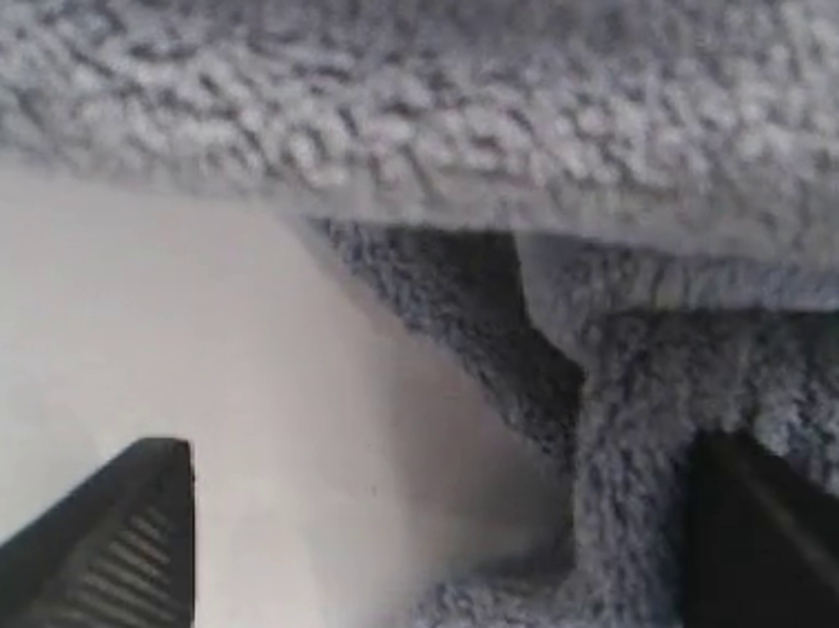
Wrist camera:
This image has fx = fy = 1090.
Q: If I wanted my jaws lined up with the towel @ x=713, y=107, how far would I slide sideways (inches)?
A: right by 0.7
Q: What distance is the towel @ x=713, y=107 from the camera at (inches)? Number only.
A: 2.8
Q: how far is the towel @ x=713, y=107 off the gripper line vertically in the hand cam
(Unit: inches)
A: up by 2.2
